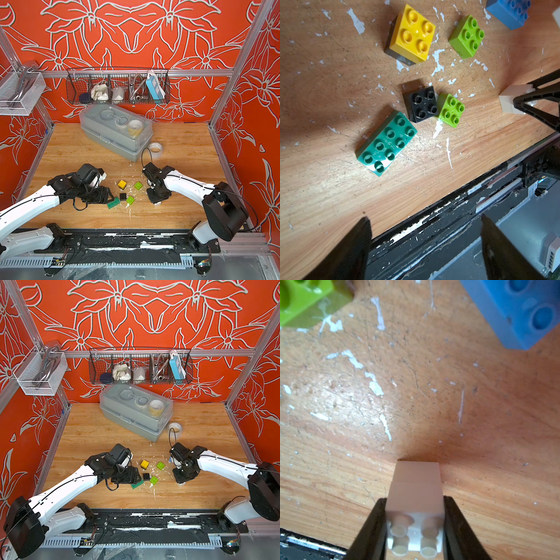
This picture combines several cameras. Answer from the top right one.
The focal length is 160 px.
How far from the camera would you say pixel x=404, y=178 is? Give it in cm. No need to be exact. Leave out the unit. 21
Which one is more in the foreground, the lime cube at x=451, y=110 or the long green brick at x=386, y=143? long green brick
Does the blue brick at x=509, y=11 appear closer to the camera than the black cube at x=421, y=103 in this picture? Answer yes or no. no
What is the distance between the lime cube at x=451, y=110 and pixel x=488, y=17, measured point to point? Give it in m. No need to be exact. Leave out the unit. 0.14
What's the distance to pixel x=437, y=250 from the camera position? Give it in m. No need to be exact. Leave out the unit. 0.27
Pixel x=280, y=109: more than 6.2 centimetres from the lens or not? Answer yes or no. yes
